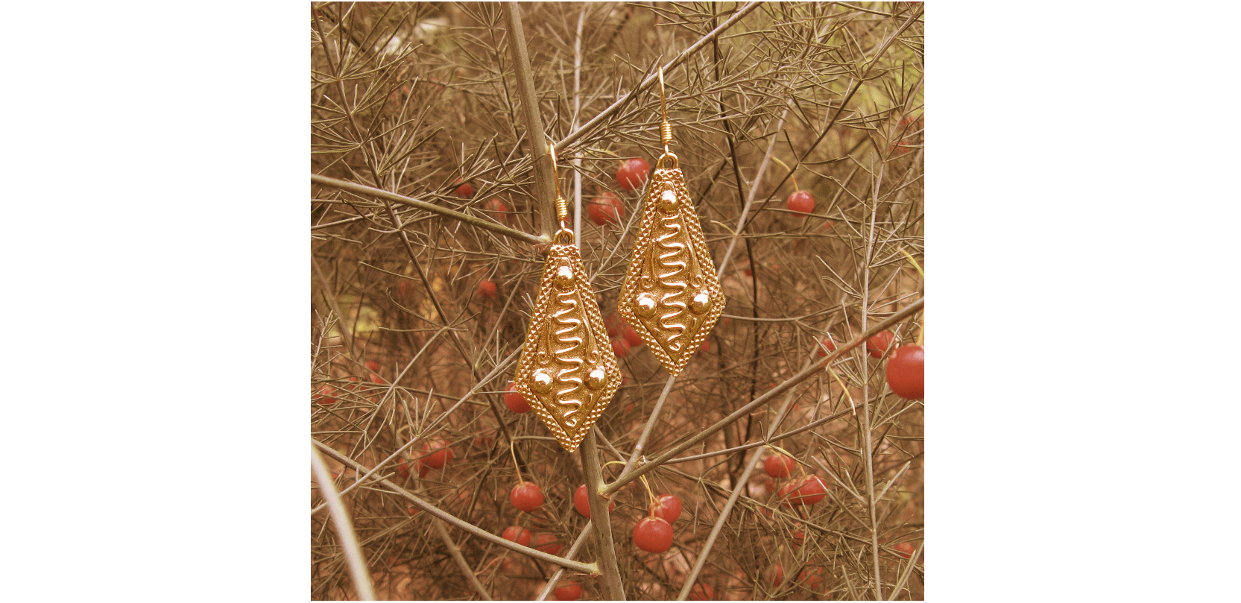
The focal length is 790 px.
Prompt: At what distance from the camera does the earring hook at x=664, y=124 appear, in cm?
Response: 15.4 cm.

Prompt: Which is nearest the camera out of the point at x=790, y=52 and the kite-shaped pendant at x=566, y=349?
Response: The kite-shaped pendant at x=566, y=349.

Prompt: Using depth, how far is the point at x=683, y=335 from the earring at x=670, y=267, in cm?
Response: 1.4 cm.

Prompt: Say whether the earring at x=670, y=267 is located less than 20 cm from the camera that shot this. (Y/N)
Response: Y.

